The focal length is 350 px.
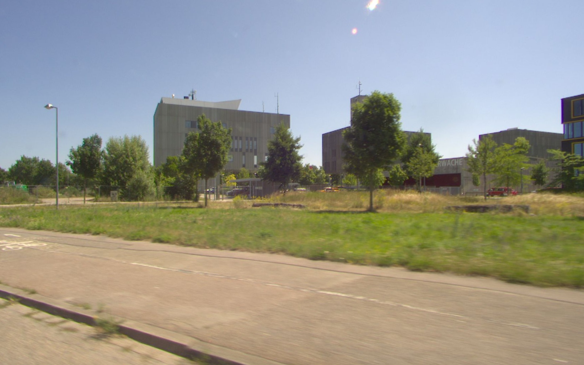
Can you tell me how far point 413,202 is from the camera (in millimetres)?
22902

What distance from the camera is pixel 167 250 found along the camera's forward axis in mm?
7668

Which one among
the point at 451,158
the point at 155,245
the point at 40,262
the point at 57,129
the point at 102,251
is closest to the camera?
the point at 40,262

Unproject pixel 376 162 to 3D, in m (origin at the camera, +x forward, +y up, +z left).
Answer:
(20.61, 1.10, -4.94)

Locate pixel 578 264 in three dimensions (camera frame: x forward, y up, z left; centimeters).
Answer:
(543, -119, -430)

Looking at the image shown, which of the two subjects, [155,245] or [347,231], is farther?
[347,231]

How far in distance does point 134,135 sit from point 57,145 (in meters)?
26.1

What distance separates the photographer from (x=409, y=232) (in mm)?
10469

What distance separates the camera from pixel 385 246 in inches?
305

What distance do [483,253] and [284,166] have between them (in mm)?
35306

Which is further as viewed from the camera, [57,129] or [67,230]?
[57,129]

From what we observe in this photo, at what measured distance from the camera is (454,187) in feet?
253

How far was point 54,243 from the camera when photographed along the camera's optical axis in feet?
28.5

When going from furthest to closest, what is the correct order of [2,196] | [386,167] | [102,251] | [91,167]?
[2,196] → [91,167] → [386,167] → [102,251]

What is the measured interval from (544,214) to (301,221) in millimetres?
11856

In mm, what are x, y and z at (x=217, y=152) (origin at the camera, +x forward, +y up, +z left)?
(27196, 2292, 5849)

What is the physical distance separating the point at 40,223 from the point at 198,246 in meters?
7.34

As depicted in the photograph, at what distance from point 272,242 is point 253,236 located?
1.45m

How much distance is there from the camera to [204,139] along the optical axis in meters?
26.4

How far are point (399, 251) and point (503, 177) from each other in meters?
46.4

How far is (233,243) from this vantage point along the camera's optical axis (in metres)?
8.13

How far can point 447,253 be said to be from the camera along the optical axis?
22.7 ft

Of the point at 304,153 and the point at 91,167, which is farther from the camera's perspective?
the point at 304,153
